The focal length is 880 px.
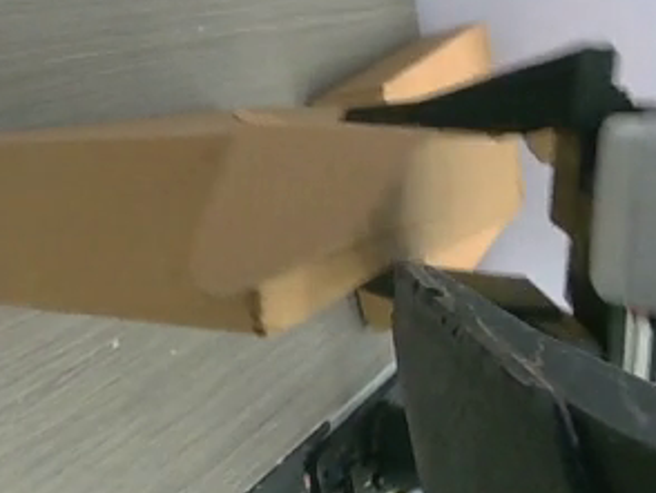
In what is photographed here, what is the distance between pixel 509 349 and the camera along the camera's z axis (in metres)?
0.105

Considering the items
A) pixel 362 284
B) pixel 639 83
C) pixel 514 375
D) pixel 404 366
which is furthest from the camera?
pixel 639 83

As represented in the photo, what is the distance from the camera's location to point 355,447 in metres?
0.674

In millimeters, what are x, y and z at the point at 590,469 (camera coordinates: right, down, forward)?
(22, 19, 81)

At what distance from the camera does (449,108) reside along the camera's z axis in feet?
0.982

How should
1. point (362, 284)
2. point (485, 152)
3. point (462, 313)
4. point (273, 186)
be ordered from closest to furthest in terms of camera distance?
point (462, 313) < point (273, 186) < point (362, 284) < point (485, 152)

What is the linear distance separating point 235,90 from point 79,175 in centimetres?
30.8

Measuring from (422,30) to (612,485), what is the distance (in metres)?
0.856

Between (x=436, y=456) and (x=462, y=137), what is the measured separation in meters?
0.265

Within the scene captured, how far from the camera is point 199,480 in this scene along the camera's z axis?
52.1cm

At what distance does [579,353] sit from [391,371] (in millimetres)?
657

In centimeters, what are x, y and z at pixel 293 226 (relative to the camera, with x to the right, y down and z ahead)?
(-1.1, -0.6, 27.3)

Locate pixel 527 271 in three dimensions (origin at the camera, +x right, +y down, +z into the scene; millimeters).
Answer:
(202, 23, 939)

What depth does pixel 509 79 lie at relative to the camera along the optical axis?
0.277 m

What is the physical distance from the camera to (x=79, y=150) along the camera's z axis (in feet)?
0.910

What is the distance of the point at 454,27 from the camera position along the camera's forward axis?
882 mm

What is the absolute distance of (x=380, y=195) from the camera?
1.048 feet

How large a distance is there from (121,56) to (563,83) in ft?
0.964

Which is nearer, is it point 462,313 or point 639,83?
point 462,313

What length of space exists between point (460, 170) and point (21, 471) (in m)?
0.242

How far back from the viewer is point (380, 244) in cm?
32.4

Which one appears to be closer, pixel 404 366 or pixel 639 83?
pixel 404 366

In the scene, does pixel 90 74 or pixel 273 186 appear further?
pixel 90 74
